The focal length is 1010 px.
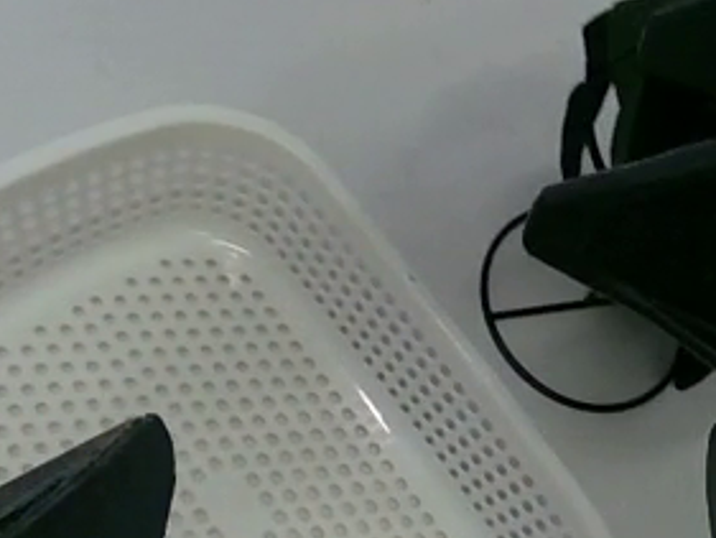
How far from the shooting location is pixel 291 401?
21.50 inches

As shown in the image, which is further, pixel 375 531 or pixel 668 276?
pixel 375 531

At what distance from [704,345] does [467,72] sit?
0.540 meters

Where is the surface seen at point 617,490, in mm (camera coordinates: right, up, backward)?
(154, -131, -575)

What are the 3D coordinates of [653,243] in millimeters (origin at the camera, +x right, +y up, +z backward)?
(50, 4, -166)

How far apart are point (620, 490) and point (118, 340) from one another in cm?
29.6

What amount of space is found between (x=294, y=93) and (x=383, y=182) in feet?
0.261

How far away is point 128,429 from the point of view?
0.139m

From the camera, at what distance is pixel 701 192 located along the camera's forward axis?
157 millimetres

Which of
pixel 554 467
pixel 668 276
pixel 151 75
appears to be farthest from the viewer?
pixel 151 75

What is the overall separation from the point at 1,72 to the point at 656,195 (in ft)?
1.674

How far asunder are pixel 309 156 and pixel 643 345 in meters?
0.254

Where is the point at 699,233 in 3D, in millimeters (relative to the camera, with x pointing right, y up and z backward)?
(56, 6, -161)

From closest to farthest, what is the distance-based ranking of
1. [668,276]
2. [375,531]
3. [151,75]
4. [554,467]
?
[668,276] < [554,467] < [375,531] < [151,75]

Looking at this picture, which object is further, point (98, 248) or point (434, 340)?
point (98, 248)

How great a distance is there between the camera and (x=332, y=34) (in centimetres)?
67.1

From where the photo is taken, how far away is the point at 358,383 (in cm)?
55.9

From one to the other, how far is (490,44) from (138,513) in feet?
2.003

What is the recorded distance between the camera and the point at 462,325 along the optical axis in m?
0.600

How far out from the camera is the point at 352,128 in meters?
0.642

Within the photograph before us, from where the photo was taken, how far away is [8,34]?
60.9 cm

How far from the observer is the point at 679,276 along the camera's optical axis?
0.548 feet

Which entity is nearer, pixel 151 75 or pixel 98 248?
pixel 98 248
